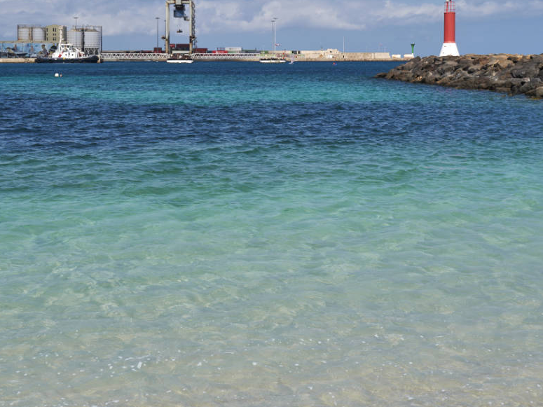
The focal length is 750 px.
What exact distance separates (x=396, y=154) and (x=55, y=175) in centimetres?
673

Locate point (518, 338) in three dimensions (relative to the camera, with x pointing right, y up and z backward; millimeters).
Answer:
(1576, -848, -4963)

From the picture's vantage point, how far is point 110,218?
862 centimetres

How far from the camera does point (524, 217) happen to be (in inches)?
346

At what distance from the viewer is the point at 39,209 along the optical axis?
9054 millimetres

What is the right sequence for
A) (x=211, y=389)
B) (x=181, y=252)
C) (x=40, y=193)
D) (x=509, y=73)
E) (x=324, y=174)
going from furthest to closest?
(x=509, y=73) → (x=324, y=174) → (x=40, y=193) → (x=181, y=252) → (x=211, y=389)

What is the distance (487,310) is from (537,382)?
3.94 feet

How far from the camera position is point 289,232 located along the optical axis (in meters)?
7.98

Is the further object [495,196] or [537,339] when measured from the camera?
[495,196]

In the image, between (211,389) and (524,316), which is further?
(524,316)

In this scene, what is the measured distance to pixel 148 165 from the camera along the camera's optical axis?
1304 cm

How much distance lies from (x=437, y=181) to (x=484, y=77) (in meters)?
32.7

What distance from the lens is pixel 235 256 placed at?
696 cm

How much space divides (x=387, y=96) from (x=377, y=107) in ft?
28.3

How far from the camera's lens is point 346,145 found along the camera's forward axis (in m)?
16.7

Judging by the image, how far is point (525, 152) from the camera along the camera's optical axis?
50.1 ft

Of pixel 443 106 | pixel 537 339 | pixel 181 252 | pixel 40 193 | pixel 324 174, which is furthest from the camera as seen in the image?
pixel 443 106

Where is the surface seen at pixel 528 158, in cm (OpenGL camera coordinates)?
(485, 87, -1426)

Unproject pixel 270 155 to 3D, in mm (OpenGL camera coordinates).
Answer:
(-27, 947, -14610)

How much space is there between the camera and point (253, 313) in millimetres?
5405

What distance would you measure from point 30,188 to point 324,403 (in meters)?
7.64

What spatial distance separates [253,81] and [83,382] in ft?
200
